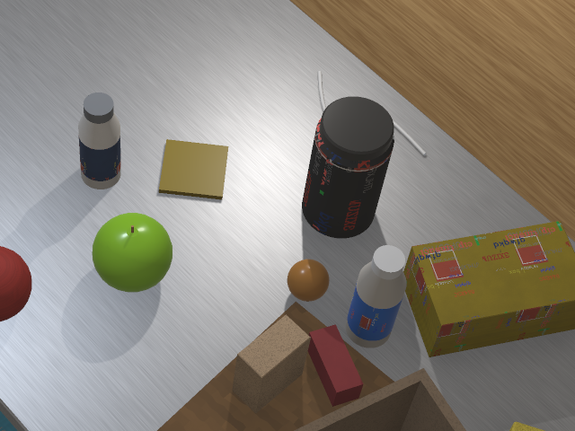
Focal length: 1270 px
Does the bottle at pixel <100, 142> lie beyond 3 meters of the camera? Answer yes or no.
no
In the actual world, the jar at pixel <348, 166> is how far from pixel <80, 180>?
approx. 0.30 meters
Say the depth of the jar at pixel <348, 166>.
approx. 1.24 meters
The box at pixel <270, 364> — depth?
approx. 1.17 meters
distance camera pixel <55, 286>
approx. 1.28 meters
